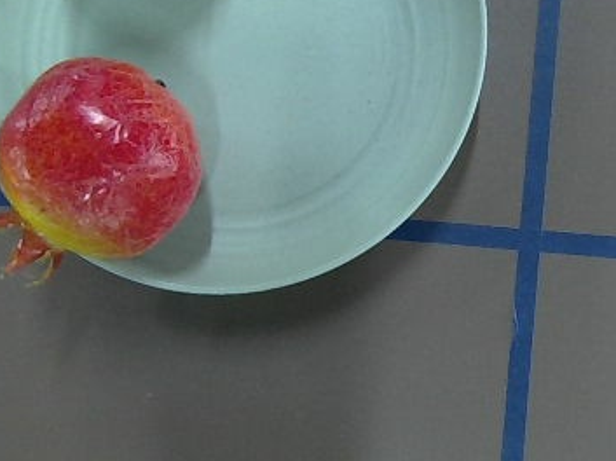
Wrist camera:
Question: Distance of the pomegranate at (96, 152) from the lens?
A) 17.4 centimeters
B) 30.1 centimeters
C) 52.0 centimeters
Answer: B

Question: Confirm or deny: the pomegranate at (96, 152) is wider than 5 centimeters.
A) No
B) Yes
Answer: B

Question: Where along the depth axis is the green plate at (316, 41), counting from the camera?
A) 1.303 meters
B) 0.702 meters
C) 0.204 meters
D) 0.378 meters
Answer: D

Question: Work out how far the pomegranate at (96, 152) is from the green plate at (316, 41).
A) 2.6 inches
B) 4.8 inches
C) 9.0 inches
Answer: B

